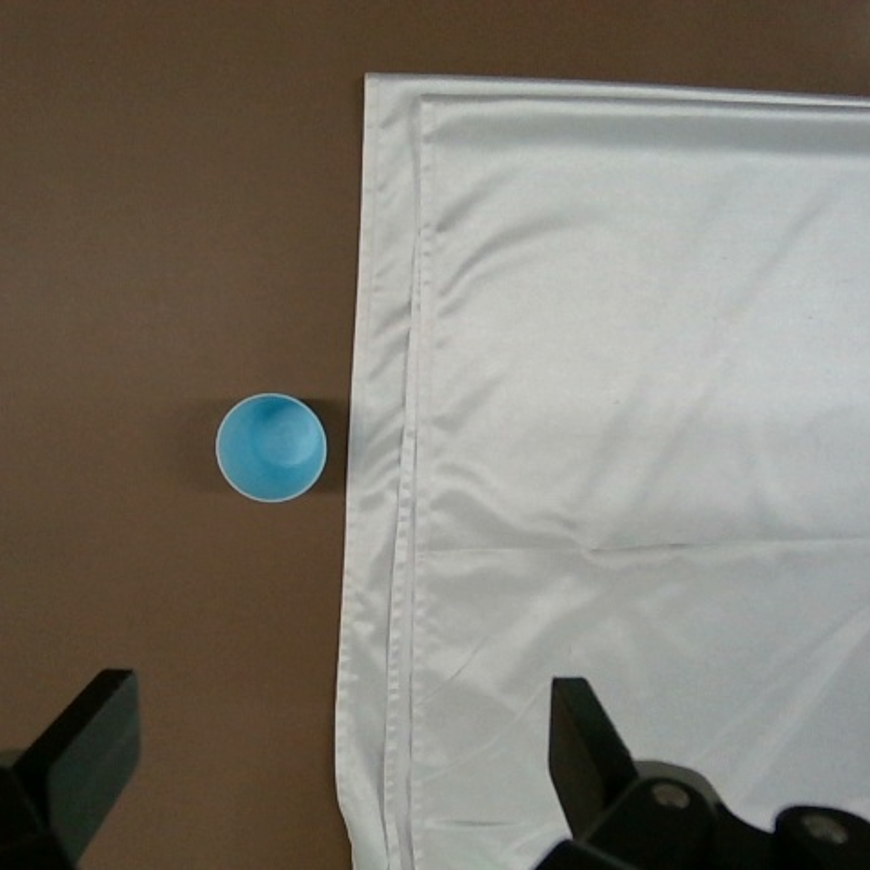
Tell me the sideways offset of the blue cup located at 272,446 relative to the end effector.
Left by 8.5 cm
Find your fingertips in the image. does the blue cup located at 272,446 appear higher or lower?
Higher
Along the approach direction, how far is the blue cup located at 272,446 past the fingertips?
40.9 cm
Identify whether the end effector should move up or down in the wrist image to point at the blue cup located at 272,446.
Up
